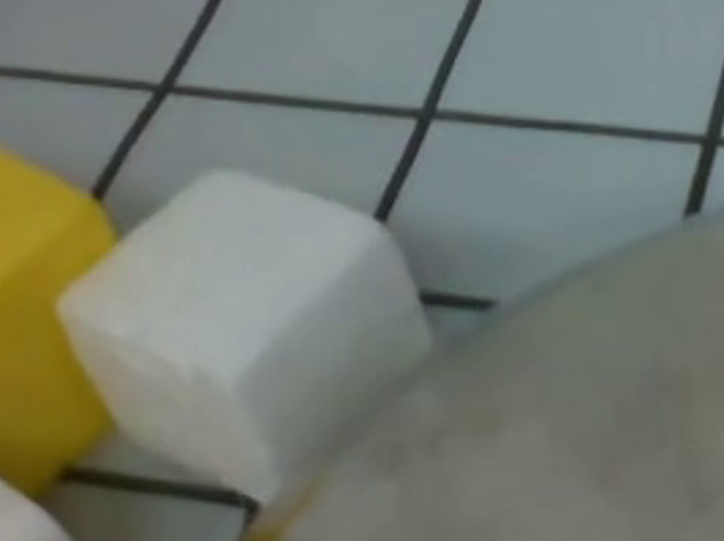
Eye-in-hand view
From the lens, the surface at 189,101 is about 28 centimetres away.
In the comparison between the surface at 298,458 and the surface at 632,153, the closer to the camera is the surface at 298,458.
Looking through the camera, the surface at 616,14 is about 28 centimetres away.
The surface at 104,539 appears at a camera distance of 22 centimetres.
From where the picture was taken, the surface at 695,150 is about 26 centimetres away.
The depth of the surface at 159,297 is 21 centimetres.
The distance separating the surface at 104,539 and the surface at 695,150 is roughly 11 centimetres.
